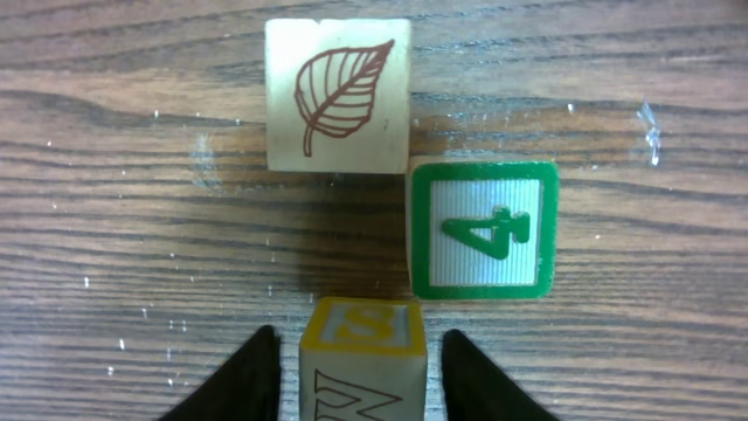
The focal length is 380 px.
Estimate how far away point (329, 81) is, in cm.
7.5
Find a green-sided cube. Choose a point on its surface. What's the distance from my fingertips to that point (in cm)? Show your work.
Where the fingertips would meet: at (369, 348), depth ≈ 9.5 cm
Green-sided cube: at (484, 204), depth ≈ 7.8 cm
Ahead = object depth - fingertip depth = 7.8 - 9.5 = -1.7 cm
Right of the fingertips ≈ 2.4 cm
Down from the fingertips ≈ -3.6 cm
Total distance = √(ahead² + right² + down²) = √((-1.7)² + 2.4² + (-3.6)²) = 4.6 cm
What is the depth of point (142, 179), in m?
0.112
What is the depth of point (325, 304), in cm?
10.4
